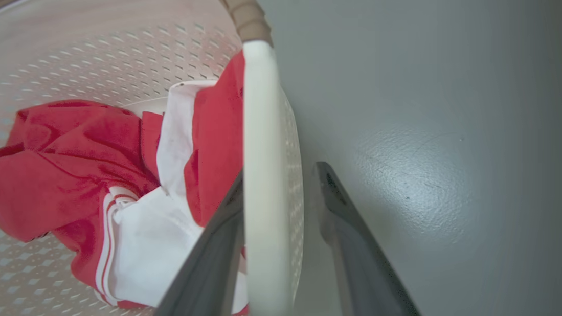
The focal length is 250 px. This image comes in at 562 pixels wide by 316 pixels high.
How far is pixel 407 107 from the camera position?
7.65 inches

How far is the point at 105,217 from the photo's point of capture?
173 millimetres

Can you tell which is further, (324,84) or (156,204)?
(324,84)

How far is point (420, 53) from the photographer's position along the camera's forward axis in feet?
0.63

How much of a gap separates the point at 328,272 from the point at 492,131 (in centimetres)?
16.2

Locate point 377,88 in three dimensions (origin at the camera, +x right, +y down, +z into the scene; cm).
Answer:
(7.8, -5.7, 20.1)

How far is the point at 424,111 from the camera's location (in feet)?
0.63

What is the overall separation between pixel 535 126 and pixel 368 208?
12.7cm

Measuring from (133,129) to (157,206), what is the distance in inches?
2.81

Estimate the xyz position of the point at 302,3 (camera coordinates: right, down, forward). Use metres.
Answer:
(0.020, -0.141, 0.221)

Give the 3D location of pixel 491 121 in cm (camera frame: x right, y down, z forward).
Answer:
(15.1, -2.6, 17.6)

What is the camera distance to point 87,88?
188mm

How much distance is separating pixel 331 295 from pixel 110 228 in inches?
6.92

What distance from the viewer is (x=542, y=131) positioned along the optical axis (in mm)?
165

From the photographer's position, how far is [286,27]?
0.22 meters

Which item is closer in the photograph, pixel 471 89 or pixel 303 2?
pixel 471 89

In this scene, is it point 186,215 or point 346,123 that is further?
point 346,123

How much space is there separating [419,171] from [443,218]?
0.123 feet

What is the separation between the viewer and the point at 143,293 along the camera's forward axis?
179mm

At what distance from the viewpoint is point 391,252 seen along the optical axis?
195mm
